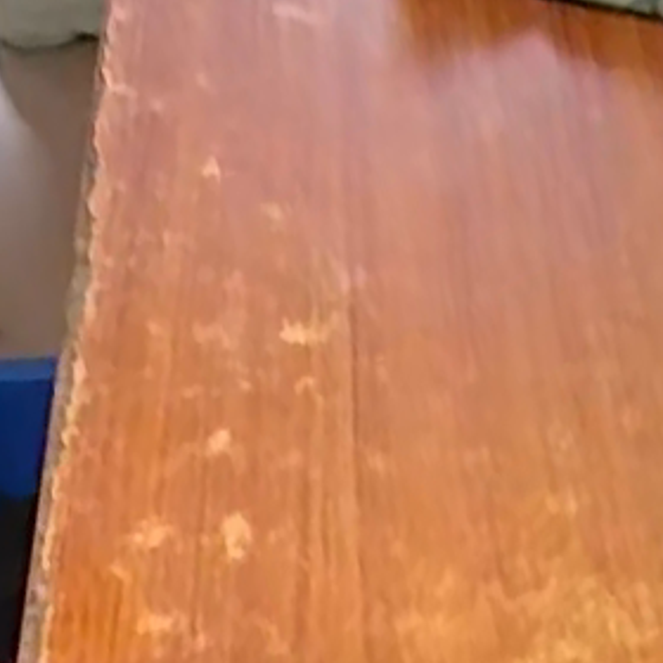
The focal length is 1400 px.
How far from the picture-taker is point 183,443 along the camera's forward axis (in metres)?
0.41

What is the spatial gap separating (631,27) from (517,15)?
0.05 meters

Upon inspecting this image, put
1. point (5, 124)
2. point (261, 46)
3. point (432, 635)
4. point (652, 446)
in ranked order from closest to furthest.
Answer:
point (432, 635) < point (652, 446) < point (261, 46) < point (5, 124)

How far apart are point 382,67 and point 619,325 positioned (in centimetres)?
14.7

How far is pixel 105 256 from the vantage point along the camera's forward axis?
0.46m

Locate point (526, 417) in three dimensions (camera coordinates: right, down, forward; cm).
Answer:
(6.0, 2.7, 43.0)

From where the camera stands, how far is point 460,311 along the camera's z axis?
1.479 feet

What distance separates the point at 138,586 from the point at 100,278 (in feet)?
0.37

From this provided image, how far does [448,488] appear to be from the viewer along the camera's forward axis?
0.41m

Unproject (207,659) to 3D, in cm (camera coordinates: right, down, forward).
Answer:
(-3.2, 8.6, 37.5)

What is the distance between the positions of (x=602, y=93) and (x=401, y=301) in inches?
5.26

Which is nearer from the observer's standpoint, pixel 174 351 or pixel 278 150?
pixel 174 351

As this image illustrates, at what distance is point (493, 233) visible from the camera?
472 millimetres

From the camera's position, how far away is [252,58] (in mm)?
526

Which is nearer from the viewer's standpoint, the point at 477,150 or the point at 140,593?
the point at 140,593

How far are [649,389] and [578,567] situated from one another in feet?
0.23

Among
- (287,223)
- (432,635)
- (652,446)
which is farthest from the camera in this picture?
(287,223)

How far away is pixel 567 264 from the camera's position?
18.38 inches

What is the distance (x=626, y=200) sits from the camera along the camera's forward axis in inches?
19.03

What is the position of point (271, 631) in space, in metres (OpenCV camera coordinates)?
(-0.016, 0.080, 0.381)

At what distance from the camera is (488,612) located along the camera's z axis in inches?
15.26

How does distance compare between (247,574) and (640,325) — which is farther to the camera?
(640,325)

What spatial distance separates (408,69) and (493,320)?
5.08 inches
